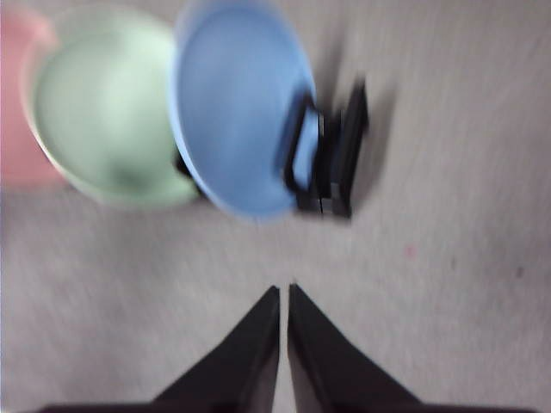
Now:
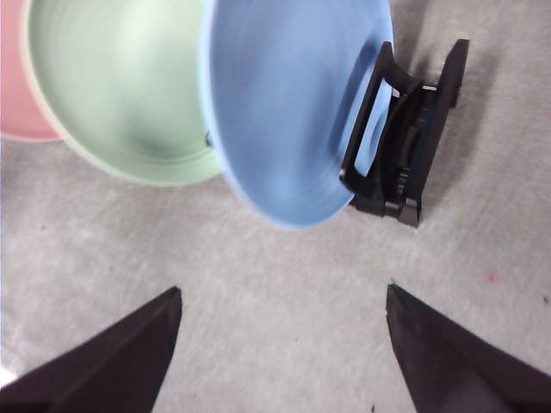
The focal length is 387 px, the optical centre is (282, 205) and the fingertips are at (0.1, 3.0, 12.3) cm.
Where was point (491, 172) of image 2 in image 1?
[399, 174]
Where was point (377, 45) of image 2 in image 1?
[301, 90]
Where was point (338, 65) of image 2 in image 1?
[274, 108]
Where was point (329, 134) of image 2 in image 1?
[272, 155]
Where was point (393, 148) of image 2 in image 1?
[323, 160]
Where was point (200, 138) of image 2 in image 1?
[171, 169]
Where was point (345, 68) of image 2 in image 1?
[279, 109]
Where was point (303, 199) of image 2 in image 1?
[254, 196]
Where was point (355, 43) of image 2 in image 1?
[285, 90]
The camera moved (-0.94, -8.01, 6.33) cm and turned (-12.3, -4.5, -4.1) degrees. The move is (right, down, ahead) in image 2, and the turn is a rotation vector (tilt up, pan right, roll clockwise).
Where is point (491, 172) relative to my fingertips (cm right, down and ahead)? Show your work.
Match in image 1: (399, 174)
Lens distortion: small
Without the rotation = (399, 174) rotated by (12.3, 4.5, 4.1) degrees = (444, 96)
Disparity in y = 96 - 172 = -76 px
Pixels from centre = 96 - 205 = -109 px
Depth = (focal length × move down - pixels from centre × move ahead) / disparity = (387 × (-8.01) - (-109) × 6.33) / (-76) = (-3099.87 - (-689.97)) / (-76) = -2409.9 / (-76) = 31.7 cm
Right of the camera = (x - centre x) × depth / focal length = (491 - 282) × 31.7 / 387 = 17.1 cm
Down from the camera = (y - centre y) × depth / focal length = (172 - 205) × 31.7 / 387 = -2.7 cm
From the fingertips = (right, down, depth) - fingertips = (17.1, -2.7, 31.7) - (0.1, 3.0, 12.3) = (17.0, -5.7, 19.4) cm
Would the fingertips close on that exact spot? no
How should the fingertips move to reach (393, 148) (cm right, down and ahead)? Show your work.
Match in image 1: (323, 160)
Lens distortion: small
Without the rotation = (323, 160) rotated by (12.3, 4.5, 4.1) degrees = (363, 76)
Disparity in y = 76 - 148 = -72 px
Pixels from centre = 76 - 205 = -129 px
Depth = (focal length × move down - pixels from centre × move ahead) / disparity = (387 × (-8.01) - (-129) × 6.33) / (-72) = (-3099.87 - (-816.57)) / (-72) = -2283.3 / (-72) = 31.7 cm
Right of the camera = (x - centre x) × depth / focal length = (393 - 282) × 31.7 / 387 = 9.1 cm
Down from the camera = (y - centre y) × depth / focal length = (148 - 205) × 31.7 / 387 = -4.7 cm
From the fingertips = (right, down, depth) - fingertips = (9.1, -4.7, 31.7) - (0.1, 3.0, 12.3) = (9.0, -7.7, 19.4) cm
Would the fingertips close on that exact spot? no
